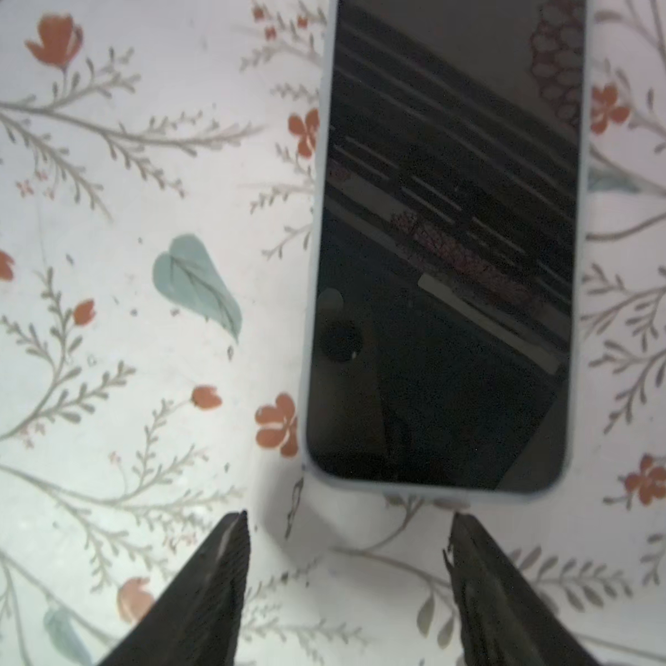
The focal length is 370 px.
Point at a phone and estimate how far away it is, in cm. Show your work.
Pixel: (440, 313)
Edges: (318, 241), (574, 251)
Size in the image = √((574 − 318)² + (251 − 241)²) = 256 px
Actual size ≈ 7.4 cm
Depth = focal length × actual size ÷ size in the image = 370 × 7.4 ÷ 256 = 10.7 cm
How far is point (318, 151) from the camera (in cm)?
11.2
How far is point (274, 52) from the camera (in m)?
0.11
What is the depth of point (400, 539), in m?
0.11
